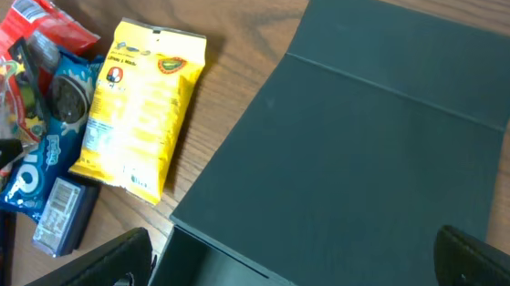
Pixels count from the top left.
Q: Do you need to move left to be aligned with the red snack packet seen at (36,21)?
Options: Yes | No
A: Yes
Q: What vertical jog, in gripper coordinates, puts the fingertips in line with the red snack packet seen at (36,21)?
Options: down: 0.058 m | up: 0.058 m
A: up: 0.058 m
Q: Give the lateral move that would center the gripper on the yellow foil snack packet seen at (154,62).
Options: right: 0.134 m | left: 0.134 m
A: left: 0.134 m
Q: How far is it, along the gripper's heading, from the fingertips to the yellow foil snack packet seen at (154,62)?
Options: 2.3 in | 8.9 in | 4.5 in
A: 8.9 in
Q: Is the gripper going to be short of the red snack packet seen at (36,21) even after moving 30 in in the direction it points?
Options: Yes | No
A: No
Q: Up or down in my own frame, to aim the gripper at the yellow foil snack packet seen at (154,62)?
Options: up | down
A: up
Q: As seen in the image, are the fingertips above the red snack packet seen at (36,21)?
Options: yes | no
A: no
